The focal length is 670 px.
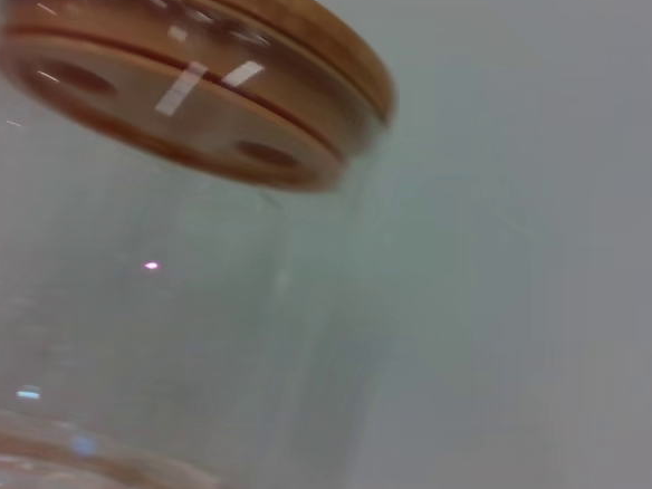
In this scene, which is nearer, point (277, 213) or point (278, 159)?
point (278, 159)

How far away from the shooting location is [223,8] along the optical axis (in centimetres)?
18.7

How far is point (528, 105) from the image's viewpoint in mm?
360

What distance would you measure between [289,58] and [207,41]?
2.4cm

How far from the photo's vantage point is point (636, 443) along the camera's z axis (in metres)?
0.312

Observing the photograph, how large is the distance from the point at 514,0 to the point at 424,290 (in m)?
0.168

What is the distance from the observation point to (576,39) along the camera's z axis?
0.362 metres

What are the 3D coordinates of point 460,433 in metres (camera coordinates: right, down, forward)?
(0.066, 0.093, 0.331)

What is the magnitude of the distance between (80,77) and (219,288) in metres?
0.146

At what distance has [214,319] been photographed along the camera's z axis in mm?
358

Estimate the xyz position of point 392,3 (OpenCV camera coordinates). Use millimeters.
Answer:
(38, -138, 391)

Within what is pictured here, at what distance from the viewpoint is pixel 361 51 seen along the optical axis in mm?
209

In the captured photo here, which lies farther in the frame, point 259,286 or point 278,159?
point 259,286

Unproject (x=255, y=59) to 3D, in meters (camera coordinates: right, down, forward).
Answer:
(-0.020, -0.053, 0.197)

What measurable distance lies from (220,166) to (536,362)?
0.586 ft

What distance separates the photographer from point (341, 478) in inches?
13.38

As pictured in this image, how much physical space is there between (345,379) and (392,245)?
75mm

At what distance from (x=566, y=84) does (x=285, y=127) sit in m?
0.209

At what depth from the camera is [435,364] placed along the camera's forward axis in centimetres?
34.0

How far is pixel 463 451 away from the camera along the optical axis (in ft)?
1.078
